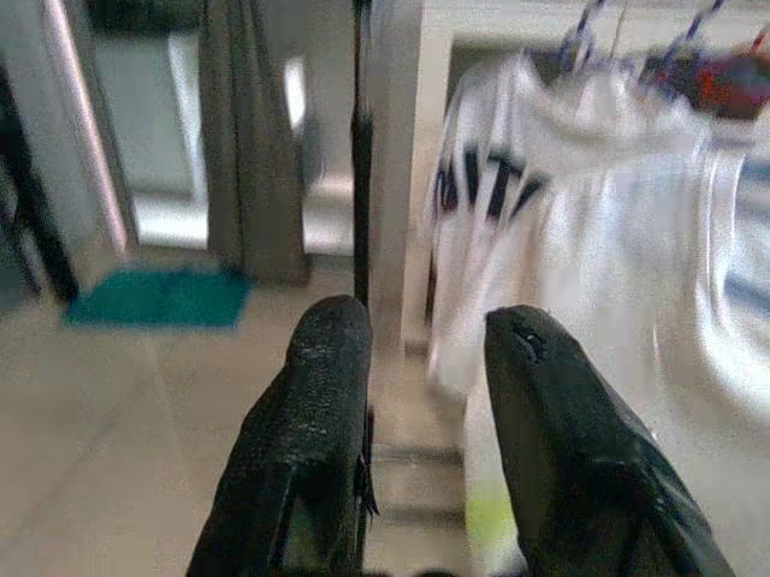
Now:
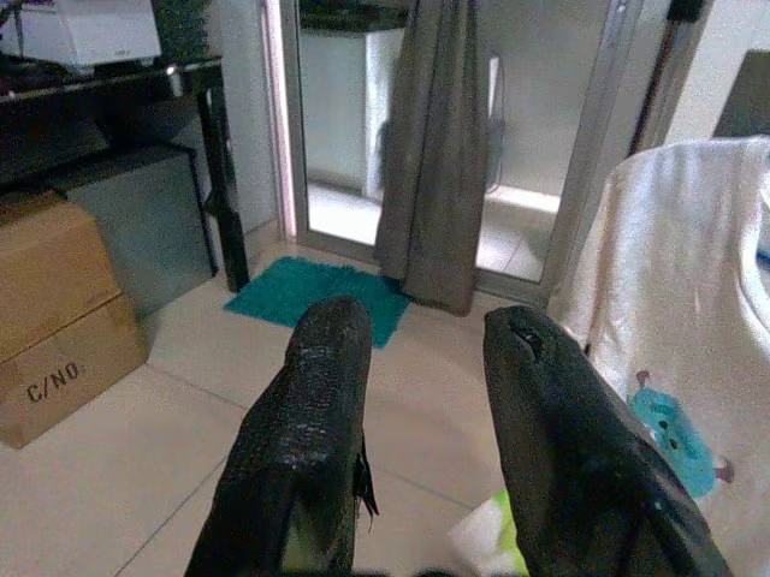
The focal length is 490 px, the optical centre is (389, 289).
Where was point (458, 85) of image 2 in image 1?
[257, 85]
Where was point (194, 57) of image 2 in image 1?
out of view
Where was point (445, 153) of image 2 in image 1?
[256, 146]
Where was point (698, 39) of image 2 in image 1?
[423, 35]
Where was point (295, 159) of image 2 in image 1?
[112, 171]
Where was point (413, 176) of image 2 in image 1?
[231, 170]
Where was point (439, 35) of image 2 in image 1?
[232, 41]
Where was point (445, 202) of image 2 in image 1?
[265, 191]
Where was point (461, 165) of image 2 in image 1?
[273, 155]
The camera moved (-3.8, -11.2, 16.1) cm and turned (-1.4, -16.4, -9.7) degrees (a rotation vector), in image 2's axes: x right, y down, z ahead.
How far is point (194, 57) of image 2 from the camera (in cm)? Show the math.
Match in image 1: out of view, so can't triangulate
Depth by eye ~ 115.3 cm
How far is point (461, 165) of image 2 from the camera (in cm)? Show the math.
Match in image 1: (273, 155)
Lens distortion: small
Corrected for the turn = (273, 155) rotated by (1.4, 16.4, 9.7) degrees = (439, 139)
Disparity in y = 139 - 165 = -26 px
Pixels from centre = 139 - 289 = -150 px
Depth = (focal length * move down - pixels from centre * move ahead) / disparity = (490 * (-11.2) - (-150) * 16.1) / (-26) = (-5488 - (-2415)) / (-26) = -3073 / (-26) = 118.2 cm
